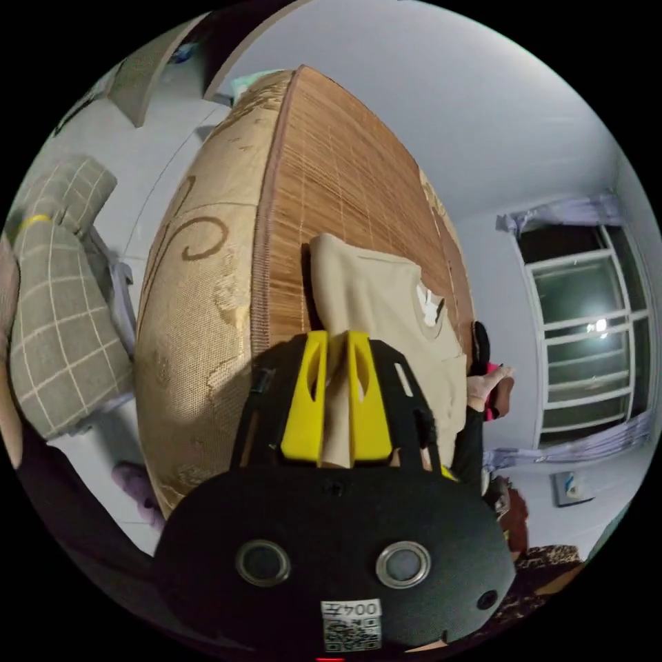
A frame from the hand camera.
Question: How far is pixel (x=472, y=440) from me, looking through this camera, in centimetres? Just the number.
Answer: 54.0

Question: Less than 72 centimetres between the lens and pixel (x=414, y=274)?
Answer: Yes

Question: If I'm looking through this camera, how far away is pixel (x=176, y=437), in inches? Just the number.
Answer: 4.3

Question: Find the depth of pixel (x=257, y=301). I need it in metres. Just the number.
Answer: 0.148

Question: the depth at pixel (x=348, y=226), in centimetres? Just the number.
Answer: 24.5

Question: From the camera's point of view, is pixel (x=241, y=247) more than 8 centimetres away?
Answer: Yes

